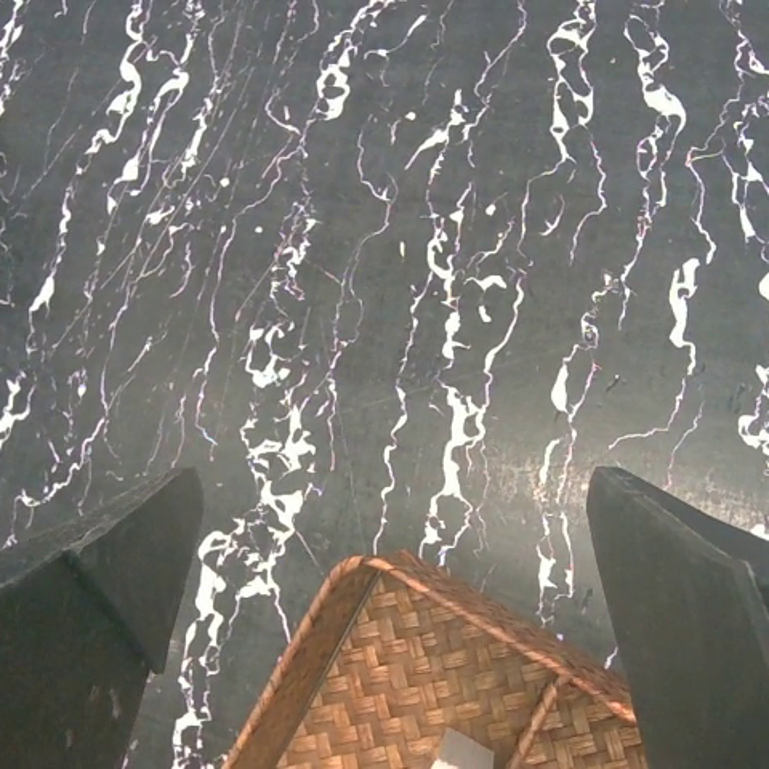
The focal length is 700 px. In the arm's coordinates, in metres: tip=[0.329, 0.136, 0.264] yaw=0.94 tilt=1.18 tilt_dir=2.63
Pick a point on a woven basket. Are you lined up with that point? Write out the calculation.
Woven basket: at (412, 660)
Spot straight below the gripper: (501, 547)
Offset right in the image ≈ -0.051 m
Offset up in the image ≈ -0.059 m
Image right, in the arm's axes = (cos(yaw), sin(yaw)) = (cos(0.94), sin(0.94)) = (0.590, 0.808)
Image up, in the arm's axes = (-sin(yaw), cos(yaw)) = (-0.808, 0.590)
Move = offset right × image right + offset up × image up = -0.051 × (0.590, 0.808) + (-0.059) × (-0.808, 0.590) = (0.018, -0.076) m
New position = tip + move = (0.329, 0.136) + (0.018, -0.076) = (0.347, 0.060) m
Distance to move = √(0.018² + (-0.076)²) = 0.078 m
Lined up (within 0.02 m)? 0.078 ≥ 0.02, so no
